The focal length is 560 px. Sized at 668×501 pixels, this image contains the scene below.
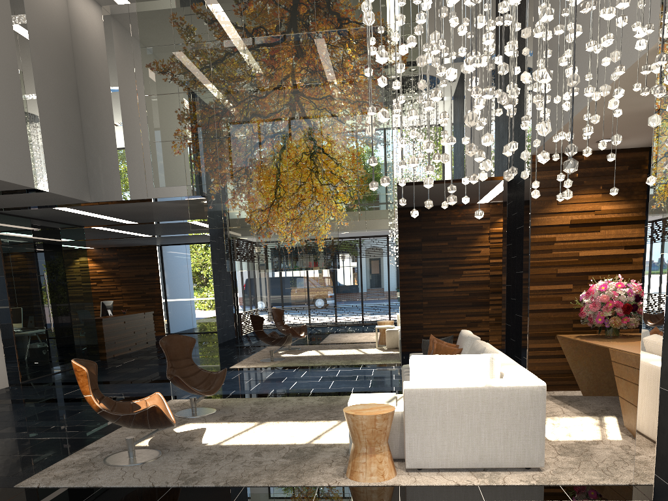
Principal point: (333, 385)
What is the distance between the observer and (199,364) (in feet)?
35.4

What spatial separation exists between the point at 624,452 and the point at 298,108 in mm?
5525

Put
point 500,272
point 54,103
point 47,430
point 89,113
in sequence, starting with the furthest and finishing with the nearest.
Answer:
point 500,272, point 89,113, point 54,103, point 47,430

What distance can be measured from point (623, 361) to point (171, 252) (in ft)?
50.3

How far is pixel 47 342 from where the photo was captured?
10.3 meters

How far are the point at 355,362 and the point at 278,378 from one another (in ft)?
4.01

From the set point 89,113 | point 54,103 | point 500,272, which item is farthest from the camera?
point 500,272

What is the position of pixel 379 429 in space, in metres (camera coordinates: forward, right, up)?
(4.10, 0.33, -0.32)

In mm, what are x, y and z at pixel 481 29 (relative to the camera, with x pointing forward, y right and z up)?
(7529, 1969, 4765)

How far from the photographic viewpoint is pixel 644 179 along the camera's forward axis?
6.41 m

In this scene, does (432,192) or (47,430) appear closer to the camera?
(47,430)

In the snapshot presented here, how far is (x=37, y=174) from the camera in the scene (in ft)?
23.8

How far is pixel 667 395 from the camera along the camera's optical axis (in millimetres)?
3371

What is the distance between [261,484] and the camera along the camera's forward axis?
4.20 m

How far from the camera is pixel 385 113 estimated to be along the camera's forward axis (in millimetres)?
1978

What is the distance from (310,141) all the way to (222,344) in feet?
10.7

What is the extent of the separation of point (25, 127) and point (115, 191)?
1562mm

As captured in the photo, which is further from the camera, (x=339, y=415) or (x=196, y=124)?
(x=196, y=124)

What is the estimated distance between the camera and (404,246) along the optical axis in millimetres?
10985

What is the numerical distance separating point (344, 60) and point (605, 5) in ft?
11.6

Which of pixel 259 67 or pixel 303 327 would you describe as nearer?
pixel 259 67

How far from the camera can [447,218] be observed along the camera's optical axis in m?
10.8

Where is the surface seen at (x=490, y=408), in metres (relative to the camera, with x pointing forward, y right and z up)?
(4.14, 1.15, -0.16)
